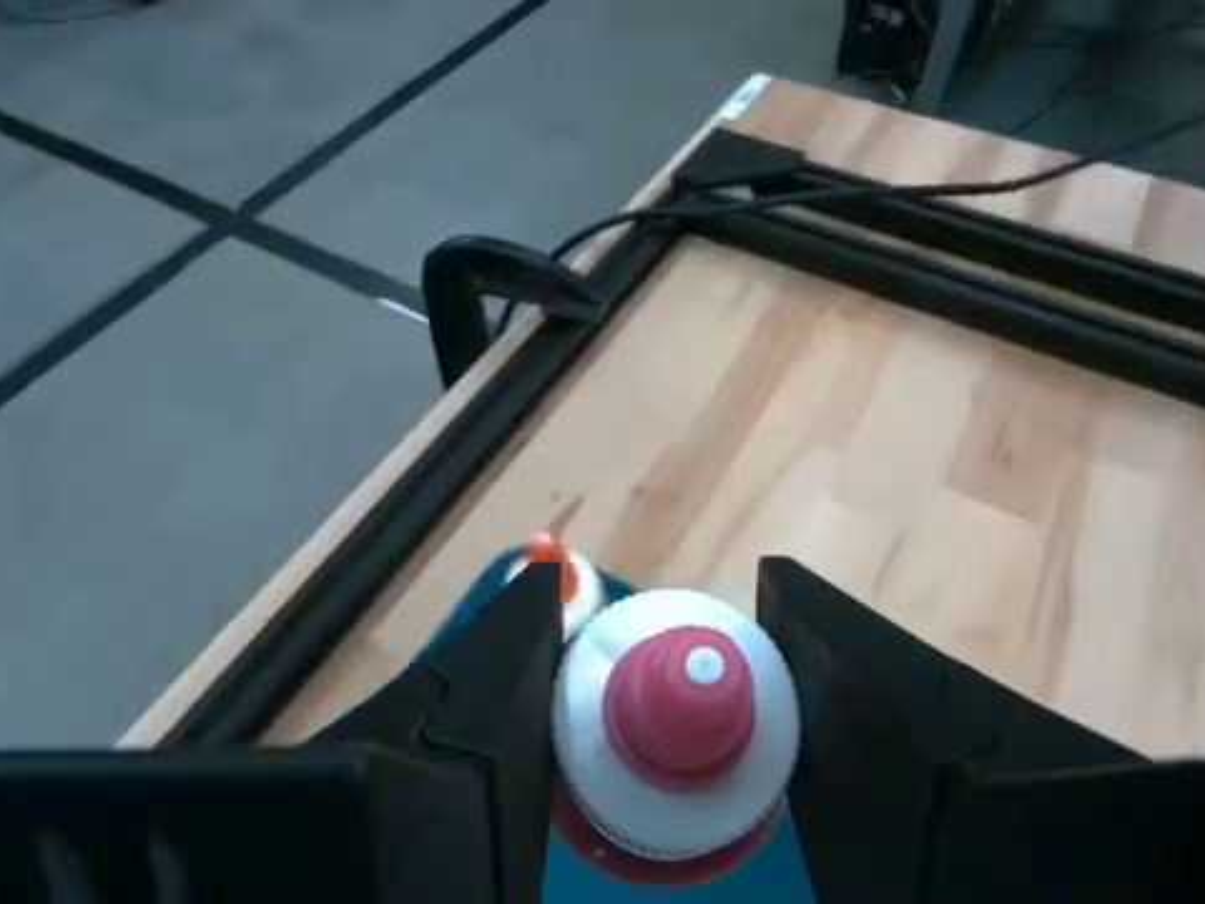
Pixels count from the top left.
| the red cap at x=676, y=704 distance from viewpoint | 8 centimeters |
